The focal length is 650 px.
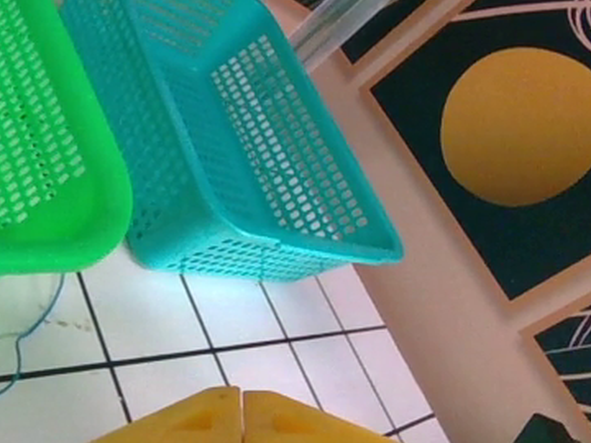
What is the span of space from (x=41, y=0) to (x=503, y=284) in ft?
1.834

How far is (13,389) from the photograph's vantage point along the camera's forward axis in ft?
1.104

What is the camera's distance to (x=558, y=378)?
701 millimetres

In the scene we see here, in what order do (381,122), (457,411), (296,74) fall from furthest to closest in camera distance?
(381,122), (457,411), (296,74)

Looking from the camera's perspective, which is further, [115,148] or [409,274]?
[409,274]

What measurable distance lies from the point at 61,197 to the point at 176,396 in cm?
15.8

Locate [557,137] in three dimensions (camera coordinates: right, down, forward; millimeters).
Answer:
(277, -91, 719)

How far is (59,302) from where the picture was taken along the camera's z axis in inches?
15.51

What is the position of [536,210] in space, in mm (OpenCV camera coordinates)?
(256, -12, 725)

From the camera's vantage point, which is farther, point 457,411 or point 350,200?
point 457,411

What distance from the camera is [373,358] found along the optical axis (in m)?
0.666

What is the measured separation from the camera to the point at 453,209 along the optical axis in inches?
30.40

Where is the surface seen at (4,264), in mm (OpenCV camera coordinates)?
(-119, 18, 255)

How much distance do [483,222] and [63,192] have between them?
1.726 feet

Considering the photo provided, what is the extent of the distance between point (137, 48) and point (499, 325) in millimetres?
498

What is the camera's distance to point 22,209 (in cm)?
36.2

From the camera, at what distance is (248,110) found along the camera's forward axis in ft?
2.275

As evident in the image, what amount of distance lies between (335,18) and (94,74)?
0.423 meters

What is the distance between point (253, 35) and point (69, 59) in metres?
0.366

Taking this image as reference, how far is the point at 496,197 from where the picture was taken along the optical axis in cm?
74.8

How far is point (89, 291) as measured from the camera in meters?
0.418

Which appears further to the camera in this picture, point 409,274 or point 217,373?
point 409,274

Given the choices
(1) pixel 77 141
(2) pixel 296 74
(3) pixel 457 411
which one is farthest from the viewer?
(3) pixel 457 411
